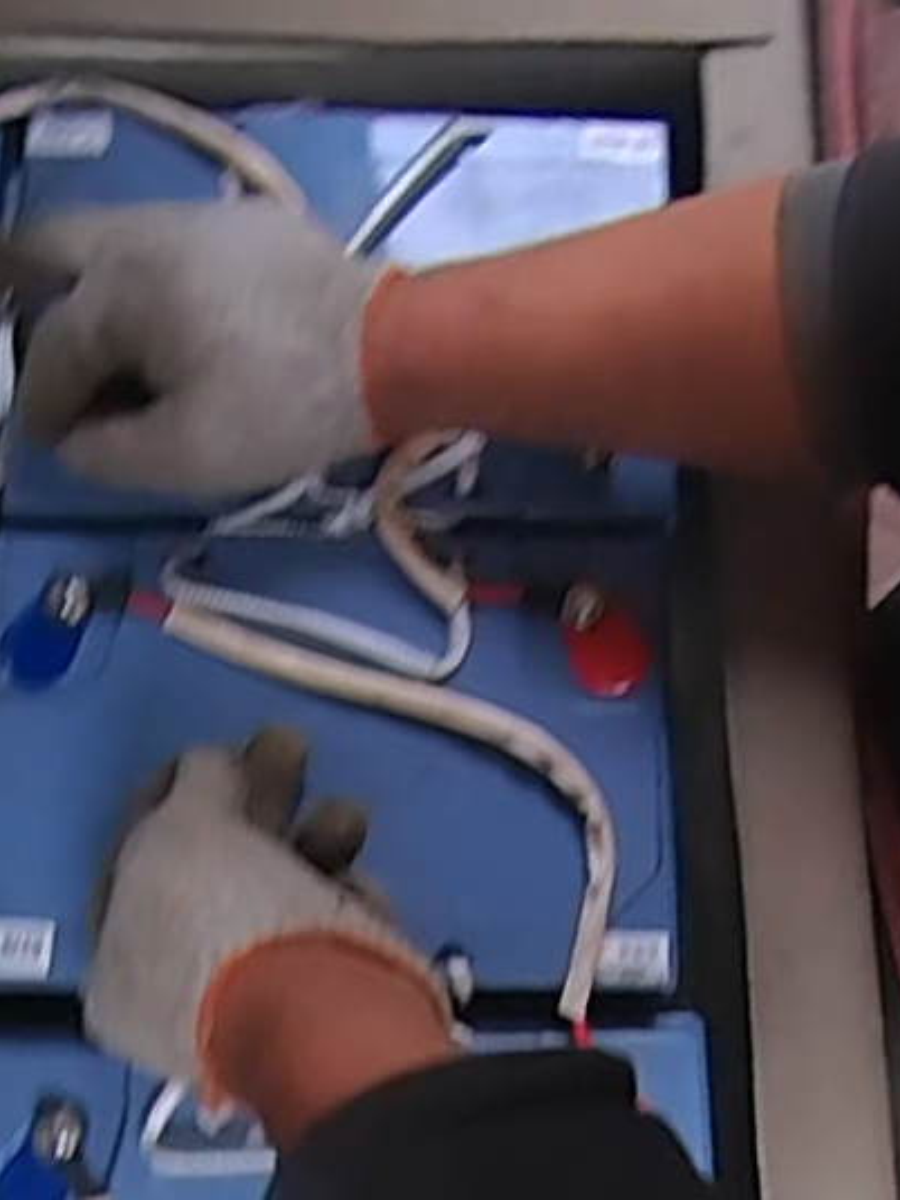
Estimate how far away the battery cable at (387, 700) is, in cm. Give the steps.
Endpoints: (130, 590), (588, 1029)
Real span: about 22.2 cm
Apparent span = sqrt((588 - 130)^2 + (1029 - 590)^2) = 634 px
Focal length: about 1340 px
Depth = focal length * real span / apparent span = 1340 * 22.2 / 634 = 46.9 cm
